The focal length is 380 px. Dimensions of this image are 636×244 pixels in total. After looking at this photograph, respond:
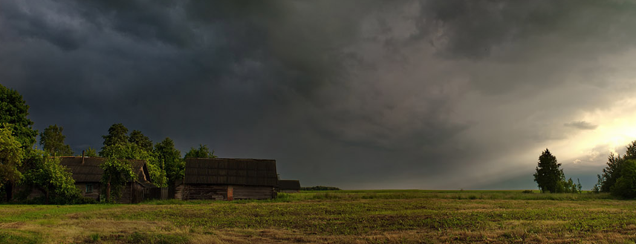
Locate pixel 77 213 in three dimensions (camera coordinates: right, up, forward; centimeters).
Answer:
(-1539, -586, 2507)

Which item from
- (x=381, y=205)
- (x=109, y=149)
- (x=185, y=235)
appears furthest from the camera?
(x=109, y=149)

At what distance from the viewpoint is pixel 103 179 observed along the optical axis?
132 feet

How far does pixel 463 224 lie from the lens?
16987 mm

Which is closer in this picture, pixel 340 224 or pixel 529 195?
pixel 340 224

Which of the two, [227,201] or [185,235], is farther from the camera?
[227,201]

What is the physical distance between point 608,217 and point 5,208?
38978 millimetres

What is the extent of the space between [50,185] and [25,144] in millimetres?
5313

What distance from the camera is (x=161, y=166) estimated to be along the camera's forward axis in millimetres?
67799

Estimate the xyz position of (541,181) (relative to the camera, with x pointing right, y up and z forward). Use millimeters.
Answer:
(32469, -8598, 54476)

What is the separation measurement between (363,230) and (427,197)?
32.7 m

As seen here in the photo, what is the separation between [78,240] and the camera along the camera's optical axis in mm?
13740

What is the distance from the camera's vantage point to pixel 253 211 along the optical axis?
27.0 metres

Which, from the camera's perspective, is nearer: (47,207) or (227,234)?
(227,234)

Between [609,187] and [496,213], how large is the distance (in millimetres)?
53174

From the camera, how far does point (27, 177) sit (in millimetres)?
37206

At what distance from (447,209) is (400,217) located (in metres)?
6.30

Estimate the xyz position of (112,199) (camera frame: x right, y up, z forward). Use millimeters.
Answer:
(-21670, -8192, 41230)

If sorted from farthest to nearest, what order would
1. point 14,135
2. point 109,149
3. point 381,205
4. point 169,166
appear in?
point 169,166
point 109,149
point 14,135
point 381,205

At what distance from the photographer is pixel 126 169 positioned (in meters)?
40.2

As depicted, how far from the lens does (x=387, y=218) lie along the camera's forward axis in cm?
2013

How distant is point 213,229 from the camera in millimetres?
16563

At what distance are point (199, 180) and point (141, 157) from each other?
17148 millimetres
